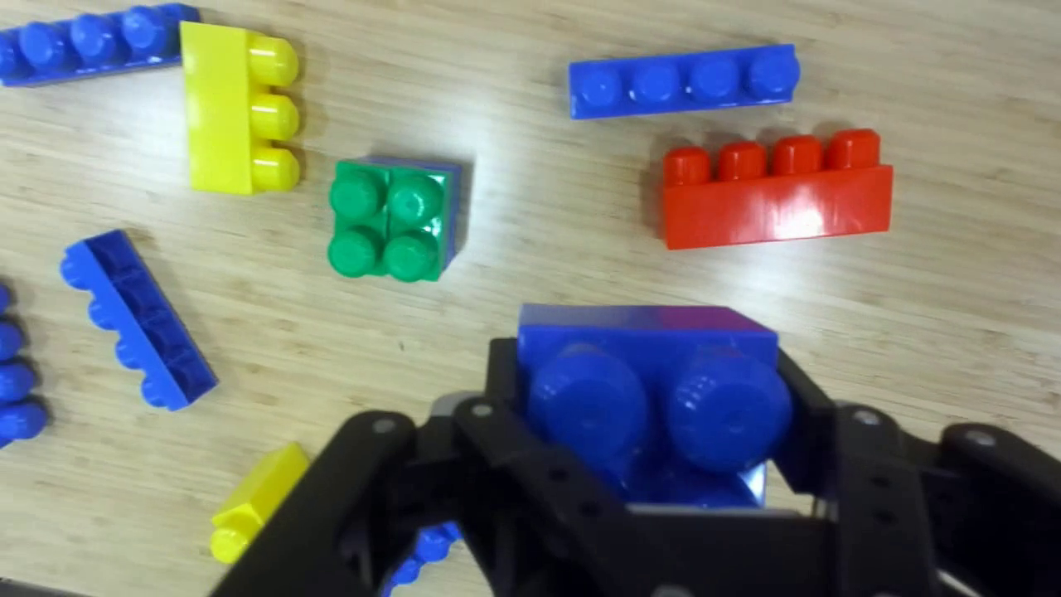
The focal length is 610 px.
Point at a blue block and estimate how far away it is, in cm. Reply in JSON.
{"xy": [727, 77], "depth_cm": 33.3}
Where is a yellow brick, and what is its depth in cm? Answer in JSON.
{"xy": [237, 60], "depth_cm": 35.5}
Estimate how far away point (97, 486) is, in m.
0.498
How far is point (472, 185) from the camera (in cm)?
40.0
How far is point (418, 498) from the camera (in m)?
0.114
